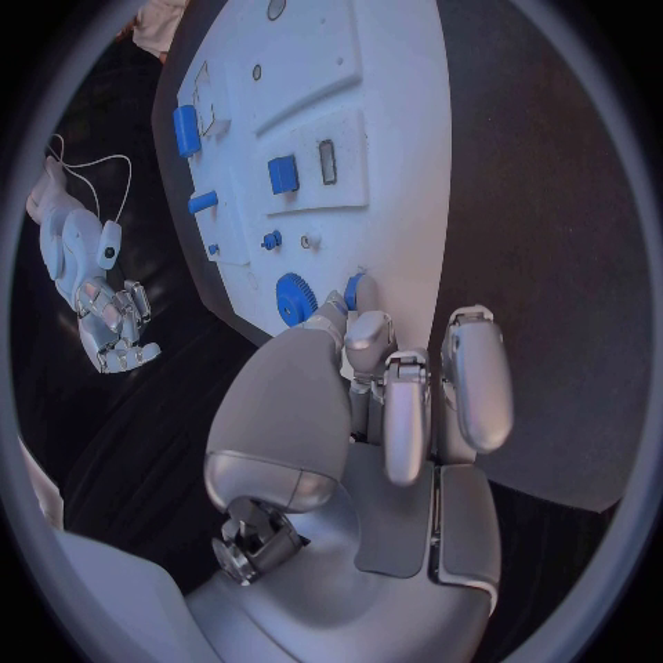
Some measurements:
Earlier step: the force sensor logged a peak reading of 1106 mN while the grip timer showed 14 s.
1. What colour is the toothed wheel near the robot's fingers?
Blue
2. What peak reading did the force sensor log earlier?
The force sensor logged a peak reading of 1106 mN.
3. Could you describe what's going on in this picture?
A silvery robot hand reaches over a white surface holding various blue parts and pale panels with cut-out shapes. Another robot hand rests over a black area on the left, with a white cable near its arm. The view is round with dark edges, as if seen through a wide-angle lens.
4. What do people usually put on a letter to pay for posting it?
A postage stamp
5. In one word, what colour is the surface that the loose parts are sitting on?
White
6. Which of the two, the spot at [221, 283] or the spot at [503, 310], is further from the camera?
The spot at [221, 283].
